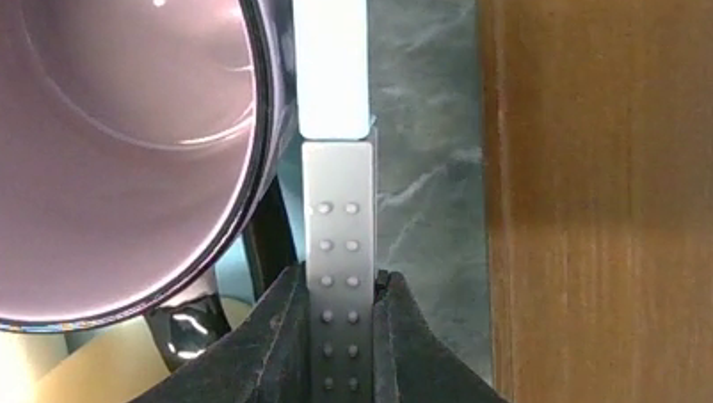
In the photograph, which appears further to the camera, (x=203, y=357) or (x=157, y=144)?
(x=157, y=144)

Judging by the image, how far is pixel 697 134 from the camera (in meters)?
0.168

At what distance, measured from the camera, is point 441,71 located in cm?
19.7

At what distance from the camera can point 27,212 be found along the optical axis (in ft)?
0.524

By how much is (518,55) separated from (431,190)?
5.2 centimetres

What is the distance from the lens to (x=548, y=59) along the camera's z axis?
0.547ft

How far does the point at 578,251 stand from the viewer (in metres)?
0.180

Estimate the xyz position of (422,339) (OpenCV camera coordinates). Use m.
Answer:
(0.009, 0.019, 0.104)

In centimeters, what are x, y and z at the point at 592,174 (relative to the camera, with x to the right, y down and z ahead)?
(5.4, -0.6, 17.4)

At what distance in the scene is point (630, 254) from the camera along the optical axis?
17.9cm

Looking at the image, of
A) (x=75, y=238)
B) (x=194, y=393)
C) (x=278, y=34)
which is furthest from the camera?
(x=75, y=238)

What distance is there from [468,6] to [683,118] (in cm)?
5.8

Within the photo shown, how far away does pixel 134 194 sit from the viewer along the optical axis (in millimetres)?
175

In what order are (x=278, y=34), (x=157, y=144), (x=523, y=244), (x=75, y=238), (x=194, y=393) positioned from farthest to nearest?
(x=157, y=144)
(x=523, y=244)
(x=75, y=238)
(x=278, y=34)
(x=194, y=393)

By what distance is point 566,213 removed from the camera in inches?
6.99

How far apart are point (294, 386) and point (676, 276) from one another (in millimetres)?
113

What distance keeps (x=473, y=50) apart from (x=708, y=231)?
0.233 feet

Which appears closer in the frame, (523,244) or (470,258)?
(523,244)

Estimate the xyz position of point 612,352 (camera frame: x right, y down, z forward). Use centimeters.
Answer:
(6.3, 3.7, 18.8)

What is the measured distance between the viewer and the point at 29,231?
0.155m

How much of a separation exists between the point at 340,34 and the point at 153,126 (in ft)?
0.339
